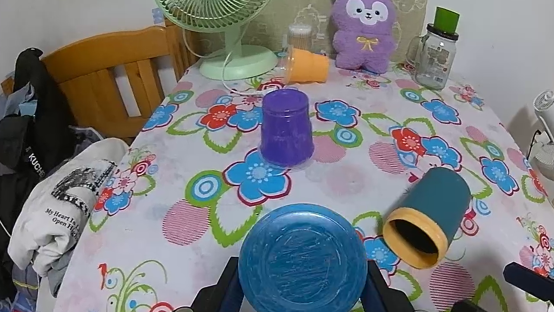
Operator: Starting at the middle of the photo, does the path to the green lid head towards or away from the right border?
Robot: towards
Operator: If y grows downward from the top of the photo, does the green lid have a bigger y than the purple cup seen at x=286, y=126?
Robot: no
Operator: If you nudge a selection box from the green lid to the orange cup seen at x=305, y=66 on this image using arrow keys, do you press left or right?
Robot: left
Operator: If someone wrongly assumed the orange cup seen at x=305, y=66 and the purple cup seen at x=286, y=126 were equally far from the camera, would they underestimate or overestimate how big the orange cup seen at x=305, y=66 is compared with the purple cup seen at x=286, y=126?
Robot: underestimate
